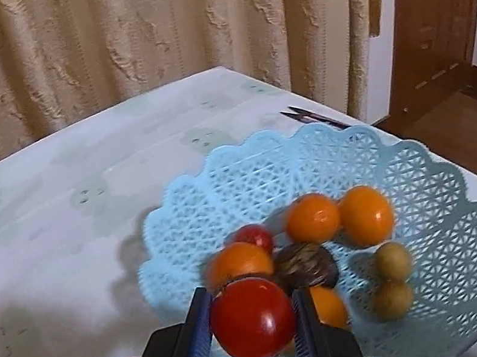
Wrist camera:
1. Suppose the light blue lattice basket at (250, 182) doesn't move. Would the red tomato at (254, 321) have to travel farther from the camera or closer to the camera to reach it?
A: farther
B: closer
A
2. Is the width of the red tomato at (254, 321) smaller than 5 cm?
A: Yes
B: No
A
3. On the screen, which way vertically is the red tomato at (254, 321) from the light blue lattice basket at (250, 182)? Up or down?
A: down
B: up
A
